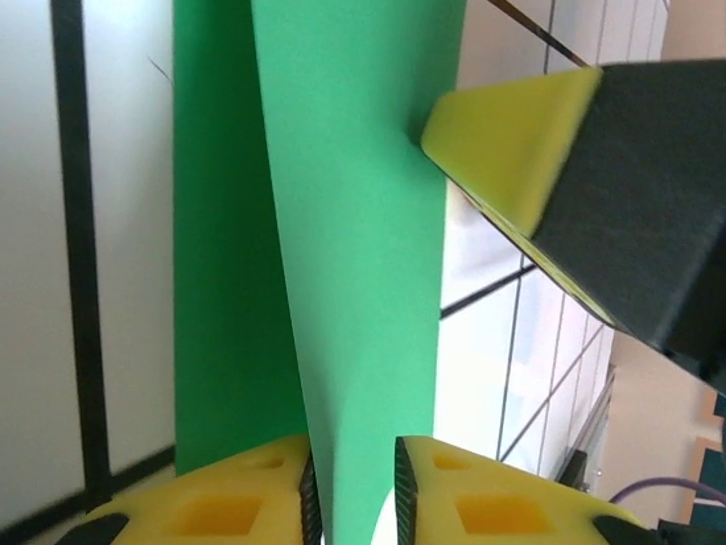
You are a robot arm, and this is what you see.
(1) Please tell me the depth of point (444,347) as seen from the camera.
1. 17.8 centimetres
2. 30.8 centimetres
3. 10.3 centimetres
4. 5.9 centimetres
Solution: 1. 17.8 centimetres
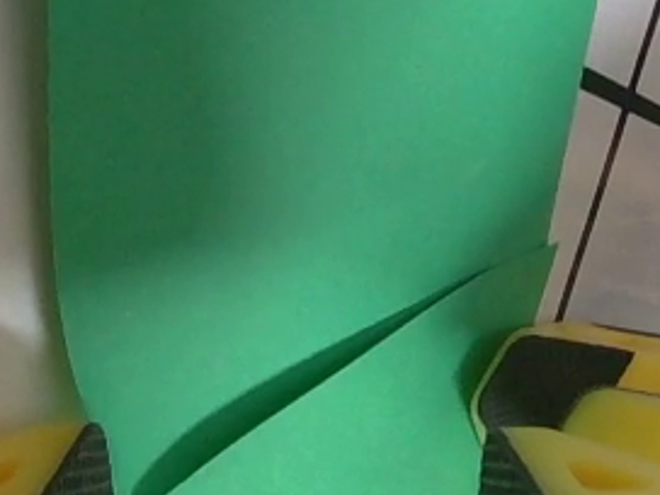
(2) Please tell me the depth of point (328,454) as seen from the camera.
1. 46.1 centimetres
2. 13.3 centimetres
3. 24.8 centimetres
Solution: 2. 13.3 centimetres
